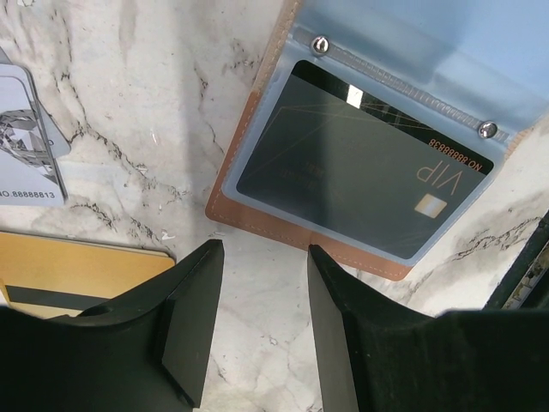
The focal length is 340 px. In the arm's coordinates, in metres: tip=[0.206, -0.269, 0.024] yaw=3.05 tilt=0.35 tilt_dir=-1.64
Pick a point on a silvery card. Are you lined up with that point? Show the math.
Silvery card: pixel (29, 176)
Spot straight below the gripper: (263, 236)
Gap right in the picture ≈ -0.096 m
Gap up in the picture ≈ 0.033 m
Picture right, in the arm's axes = (cos(yaw), sin(yaw)) = (cos(3.05), sin(3.05)) = (-0.996, 0.091)
Picture up, in the arm's axes = (-sin(yaw), cos(yaw)) = (-0.091, -0.996)
Move = gap right * picture right + gap up * picture up = -0.096 * (-0.996, 0.091) + 0.033 * (-0.091, -0.996) = (0.093, -0.042) m
Goal = tip + move = (0.206, -0.269) + (0.093, -0.042) = (0.299, -0.311) m
Length of the move = sqrt(0.093^2 + (-0.042)^2) = 0.102 m
Lined up (within 0.02 m)? 0.102 >= 0.02, so no
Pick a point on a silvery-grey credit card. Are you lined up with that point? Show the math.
Silvery-grey credit card: pixel (60, 146)
Spot straight below the gripper: (263, 236)
Gap right in the picture ≈ -0.081 m
Gap up in the picture ≈ 0.046 m
Picture right, in the arm's axes = (cos(yaw), sin(yaw)) = (cos(3.05), sin(3.05)) = (-0.996, 0.091)
Picture up, in the arm's axes = (-sin(yaw), cos(yaw)) = (-0.091, -0.996)
Move = gap right * picture right + gap up * picture up = -0.081 * (-0.996, 0.091) + 0.046 * (-0.091, -0.996) = (0.076, -0.053) m
Goal = tip + move = (0.206, -0.269) + (0.076, -0.053) = (0.282, -0.322) m
Length of the move = sqrt(0.076^2 + (-0.053)^2) = 0.093 m
Lined up (within 0.02 m)? 0.093 >= 0.02, so no
